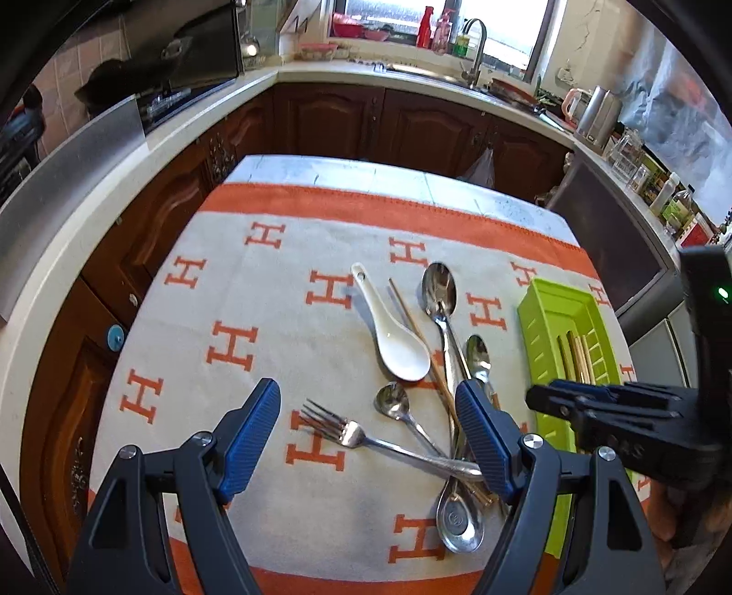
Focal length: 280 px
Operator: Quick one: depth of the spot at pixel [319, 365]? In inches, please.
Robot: Approx. 9.4 inches
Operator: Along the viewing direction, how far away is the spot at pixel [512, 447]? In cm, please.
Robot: Approx. 7.1 centimetres
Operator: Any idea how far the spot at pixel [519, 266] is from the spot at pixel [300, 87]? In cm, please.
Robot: Approx. 82.4 centimetres
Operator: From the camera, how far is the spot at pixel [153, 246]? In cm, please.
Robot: Approx. 35.5 centimetres
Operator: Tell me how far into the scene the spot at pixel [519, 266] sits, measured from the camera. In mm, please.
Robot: Approx. 346 millimetres
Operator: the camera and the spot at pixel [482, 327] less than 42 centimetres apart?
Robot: Yes
